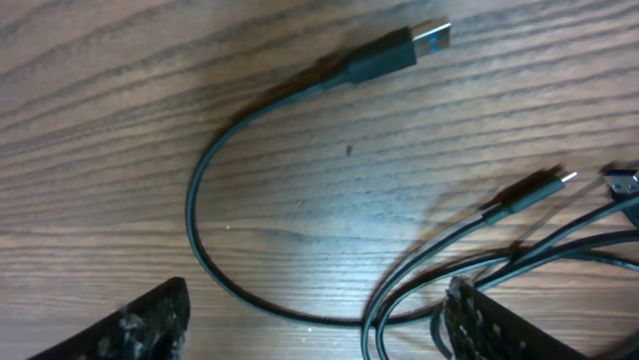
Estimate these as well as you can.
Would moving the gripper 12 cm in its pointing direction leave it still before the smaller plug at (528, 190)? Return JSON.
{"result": false}
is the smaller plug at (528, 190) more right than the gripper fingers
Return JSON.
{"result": true}
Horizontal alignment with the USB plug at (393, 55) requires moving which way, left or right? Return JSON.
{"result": "right"}
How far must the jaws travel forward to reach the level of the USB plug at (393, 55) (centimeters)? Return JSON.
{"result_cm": 5.6}
